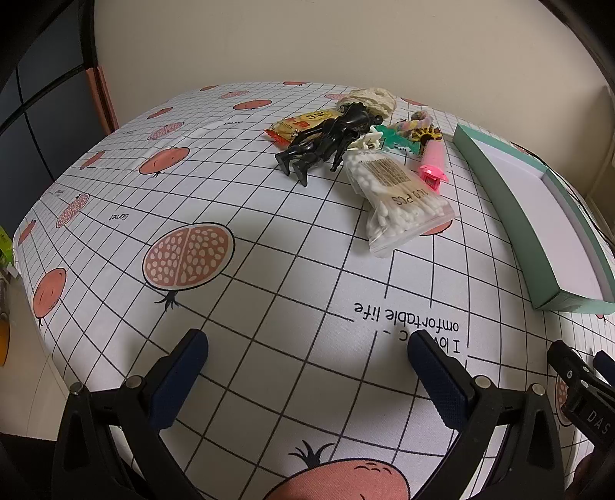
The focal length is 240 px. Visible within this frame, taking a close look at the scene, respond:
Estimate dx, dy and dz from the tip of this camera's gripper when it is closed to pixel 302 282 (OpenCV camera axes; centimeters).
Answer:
(-0.2, -2.5, 0.4)

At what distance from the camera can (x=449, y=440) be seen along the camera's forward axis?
77 mm

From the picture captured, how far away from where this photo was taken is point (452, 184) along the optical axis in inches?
7.91

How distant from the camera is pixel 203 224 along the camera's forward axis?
164 millimetres

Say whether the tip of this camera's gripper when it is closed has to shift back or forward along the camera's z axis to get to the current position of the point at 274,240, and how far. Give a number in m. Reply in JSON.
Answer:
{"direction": "forward", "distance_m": 0.023}

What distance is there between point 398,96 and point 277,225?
49.5cm

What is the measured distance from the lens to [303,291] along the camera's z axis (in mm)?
131

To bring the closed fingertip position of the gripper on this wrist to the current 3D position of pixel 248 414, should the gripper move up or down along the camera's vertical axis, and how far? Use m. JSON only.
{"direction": "down", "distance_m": 0.035}

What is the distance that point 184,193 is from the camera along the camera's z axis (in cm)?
19.0

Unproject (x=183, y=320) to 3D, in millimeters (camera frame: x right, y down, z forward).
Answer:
(-70, 32, 119)

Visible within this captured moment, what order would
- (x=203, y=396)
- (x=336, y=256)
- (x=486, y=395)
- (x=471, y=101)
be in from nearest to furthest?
(x=486, y=395) → (x=203, y=396) → (x=336, y=256) → (x=471, y=101)

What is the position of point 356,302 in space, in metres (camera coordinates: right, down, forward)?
(0.027, 0.020, 0.127)

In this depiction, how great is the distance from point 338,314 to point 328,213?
79 millimetres

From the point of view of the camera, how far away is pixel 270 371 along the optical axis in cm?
10.5

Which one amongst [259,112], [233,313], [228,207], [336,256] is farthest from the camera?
[259,112]

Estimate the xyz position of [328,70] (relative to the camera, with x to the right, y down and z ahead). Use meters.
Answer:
(0.054, -0.478, 0.434)

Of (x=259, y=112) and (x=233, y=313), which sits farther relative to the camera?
(x=259, y=112)

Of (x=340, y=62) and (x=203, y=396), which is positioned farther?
(x=340, y=62)

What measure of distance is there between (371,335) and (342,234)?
0.232 feet

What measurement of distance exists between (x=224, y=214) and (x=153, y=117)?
494 mm

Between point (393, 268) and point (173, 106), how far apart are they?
2.095ft

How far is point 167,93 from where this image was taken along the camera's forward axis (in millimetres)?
640

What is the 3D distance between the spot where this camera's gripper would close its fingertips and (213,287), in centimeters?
5.9

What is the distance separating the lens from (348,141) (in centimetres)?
17.4

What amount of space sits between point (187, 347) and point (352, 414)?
0.261ft

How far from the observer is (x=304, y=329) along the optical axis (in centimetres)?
11.8

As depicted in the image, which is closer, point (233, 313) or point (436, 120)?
point (233, 313)
